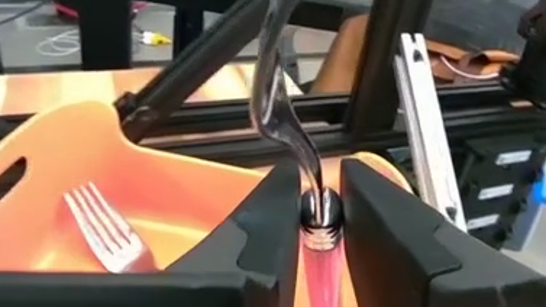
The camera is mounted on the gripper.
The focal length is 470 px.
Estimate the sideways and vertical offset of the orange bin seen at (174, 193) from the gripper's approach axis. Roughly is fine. left: 3 inches and down: 4 inches
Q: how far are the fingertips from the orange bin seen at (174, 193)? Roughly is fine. about 8 inches
